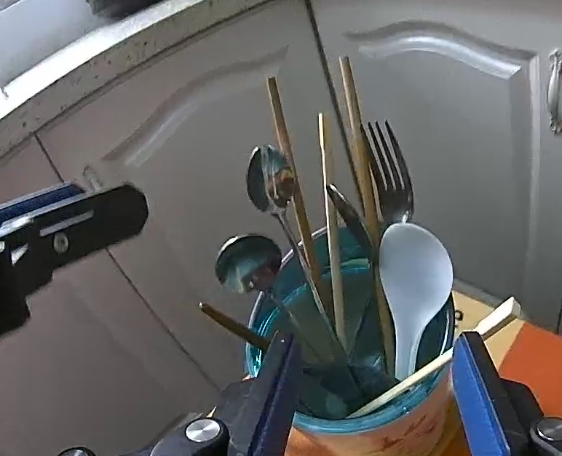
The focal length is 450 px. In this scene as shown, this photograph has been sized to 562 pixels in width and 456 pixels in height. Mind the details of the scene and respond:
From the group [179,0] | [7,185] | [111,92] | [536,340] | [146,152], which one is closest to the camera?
[536,340]

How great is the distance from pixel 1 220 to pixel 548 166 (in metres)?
0.59

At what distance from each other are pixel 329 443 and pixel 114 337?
1.774 feet

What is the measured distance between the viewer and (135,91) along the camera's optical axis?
56.7 cm

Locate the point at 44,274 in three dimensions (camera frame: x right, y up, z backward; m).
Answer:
(-0.069, -0.013, -0.116)

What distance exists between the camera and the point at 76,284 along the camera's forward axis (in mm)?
604

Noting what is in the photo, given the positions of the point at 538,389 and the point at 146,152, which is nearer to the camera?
the point at 538,389

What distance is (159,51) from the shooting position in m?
0.57

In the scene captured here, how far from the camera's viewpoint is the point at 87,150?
1.824 ft

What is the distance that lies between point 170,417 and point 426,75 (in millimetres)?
750

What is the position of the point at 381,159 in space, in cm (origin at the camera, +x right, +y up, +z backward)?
(5.6, 3.9, -24.8)

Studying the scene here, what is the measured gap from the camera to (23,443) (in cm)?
60.0

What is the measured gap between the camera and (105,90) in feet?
1.76

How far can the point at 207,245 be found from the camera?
0.74 meters

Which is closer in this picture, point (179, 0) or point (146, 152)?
point (146, 152)

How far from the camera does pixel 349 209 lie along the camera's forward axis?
0.26 meters

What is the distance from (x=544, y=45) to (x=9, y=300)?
533 mm

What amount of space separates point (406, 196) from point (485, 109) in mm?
386

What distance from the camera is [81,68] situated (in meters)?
0.49

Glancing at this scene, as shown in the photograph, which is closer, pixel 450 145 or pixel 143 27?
pixel 143 27

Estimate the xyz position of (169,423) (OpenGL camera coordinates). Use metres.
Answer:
(-0.231, -0.374, -0.801)

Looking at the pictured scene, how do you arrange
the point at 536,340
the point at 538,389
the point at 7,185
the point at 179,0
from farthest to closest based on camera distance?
the point at 179,0
the point at 7,185
the point at 536,340
the point at 538,389

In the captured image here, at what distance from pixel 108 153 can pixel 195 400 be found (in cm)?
50.4
